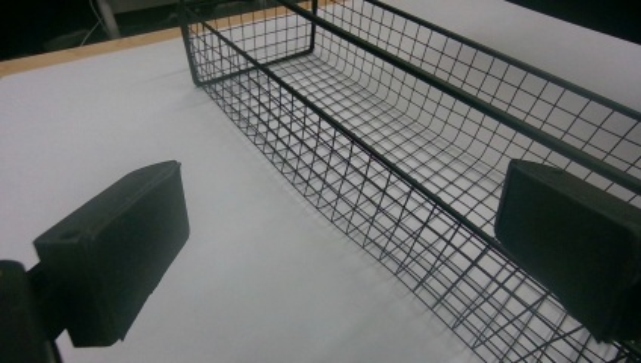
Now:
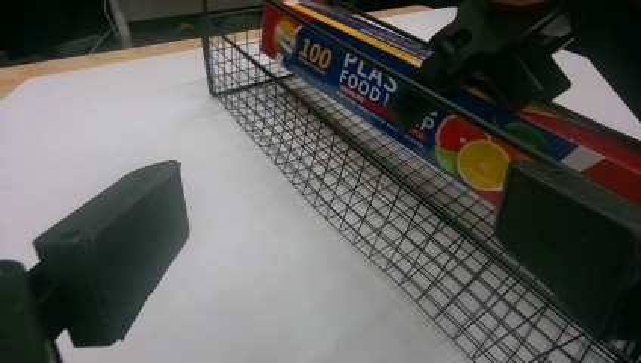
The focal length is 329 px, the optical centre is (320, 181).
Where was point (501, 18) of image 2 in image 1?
moved
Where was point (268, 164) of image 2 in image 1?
[256, 154]
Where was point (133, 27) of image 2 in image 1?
[121, 19]
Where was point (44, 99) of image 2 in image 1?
[21, 97]
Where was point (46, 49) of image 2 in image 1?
[33, 46]
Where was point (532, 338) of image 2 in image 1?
[533, 326]
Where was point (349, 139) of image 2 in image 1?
[339, 127]
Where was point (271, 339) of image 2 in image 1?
[262, 337]
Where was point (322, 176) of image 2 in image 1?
[311, 165]
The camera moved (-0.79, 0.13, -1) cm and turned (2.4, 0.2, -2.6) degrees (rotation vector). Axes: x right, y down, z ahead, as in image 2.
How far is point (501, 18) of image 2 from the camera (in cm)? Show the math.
Same point in image 1: it moved, so can't triangulate
Estimated depth ≈ 15.1 cm
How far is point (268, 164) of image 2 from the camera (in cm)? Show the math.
Same point in image 1: (256, 154)
Lens distortion: small
Without the rotation = (256, 154) rotated by (-2.4, -0.2, 2.6) degrees = (256, 165)
Shift in x = 256 - 268 = -12 px
Pixels from centre = 256 - 320 = -64 px
Depth = (focal length · move right - pixels from centre · move ahead) / shift = (329 · (-0.79) - (-64) · (-1)) / (-12) = (-259.91 - 64) / (-12) = -323.91 / (-12) = 27.0 cm
